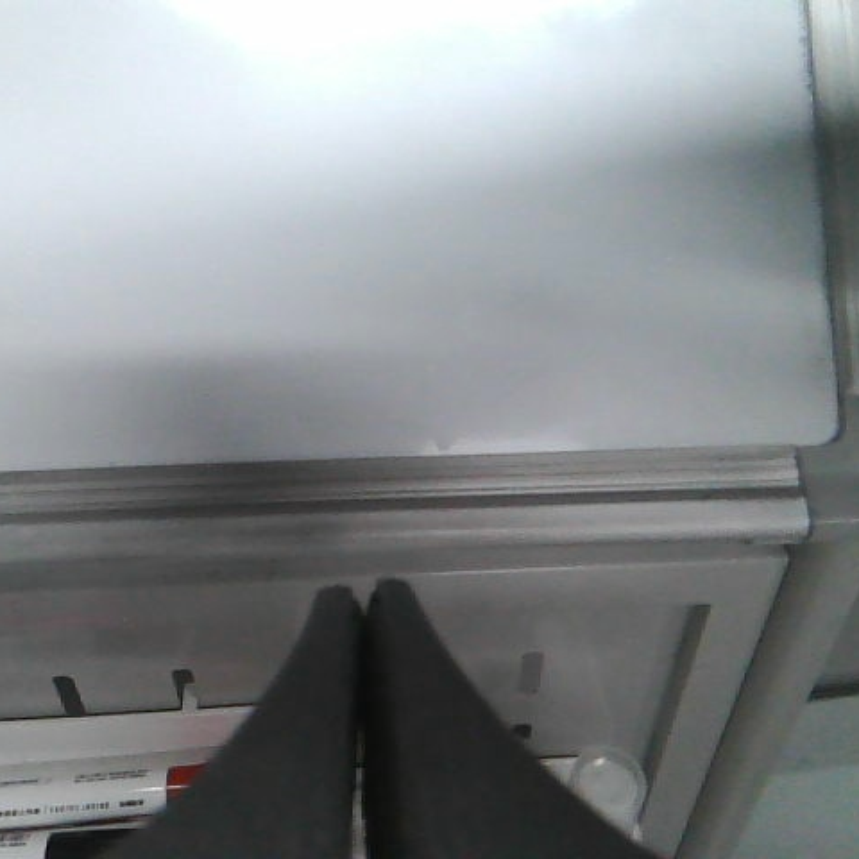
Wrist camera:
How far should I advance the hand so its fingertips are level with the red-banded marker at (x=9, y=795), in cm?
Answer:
13.9 cm forward.
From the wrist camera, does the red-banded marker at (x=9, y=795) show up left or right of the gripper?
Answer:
Left.
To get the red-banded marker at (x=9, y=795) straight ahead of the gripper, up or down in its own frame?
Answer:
Down.
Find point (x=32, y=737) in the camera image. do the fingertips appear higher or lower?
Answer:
Higher.
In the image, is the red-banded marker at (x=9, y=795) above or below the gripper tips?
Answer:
Below.
